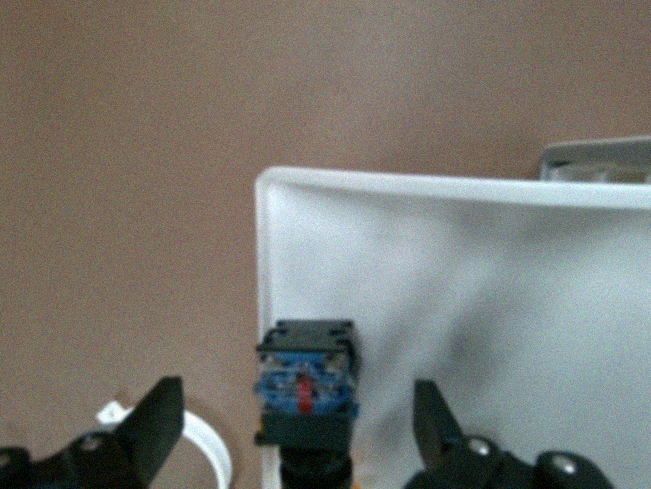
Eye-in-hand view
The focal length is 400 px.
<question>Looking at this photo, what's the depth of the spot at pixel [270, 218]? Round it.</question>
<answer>17 centimetres</answer>
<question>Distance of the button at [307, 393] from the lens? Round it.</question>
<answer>14 centimetres</answer>
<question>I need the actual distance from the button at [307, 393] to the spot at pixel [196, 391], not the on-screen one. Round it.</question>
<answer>34 centimetres</answer>
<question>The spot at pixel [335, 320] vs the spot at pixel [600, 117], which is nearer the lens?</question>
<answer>the spot at pixel [335, 320]</answer>
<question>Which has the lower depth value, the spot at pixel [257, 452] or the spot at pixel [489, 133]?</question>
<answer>the spot at pixel [489, 133]</answer>
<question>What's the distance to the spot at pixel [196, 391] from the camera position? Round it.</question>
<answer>43 centimetres</answer>
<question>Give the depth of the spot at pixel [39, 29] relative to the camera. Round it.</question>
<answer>36 centimetres</answer>
